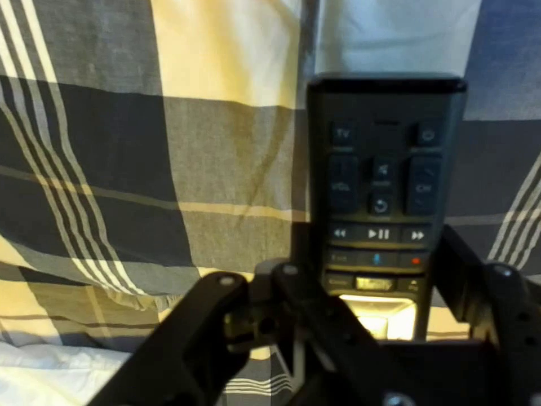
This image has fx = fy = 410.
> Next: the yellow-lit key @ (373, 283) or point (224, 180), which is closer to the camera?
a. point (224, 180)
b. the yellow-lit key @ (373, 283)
b.
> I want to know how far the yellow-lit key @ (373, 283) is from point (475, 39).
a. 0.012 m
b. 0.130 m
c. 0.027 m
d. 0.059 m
b.
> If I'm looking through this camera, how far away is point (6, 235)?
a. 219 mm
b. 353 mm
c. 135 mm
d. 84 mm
b.
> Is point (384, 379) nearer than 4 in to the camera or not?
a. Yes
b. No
a.
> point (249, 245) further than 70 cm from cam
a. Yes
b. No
b.
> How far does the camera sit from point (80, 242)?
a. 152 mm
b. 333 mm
b.
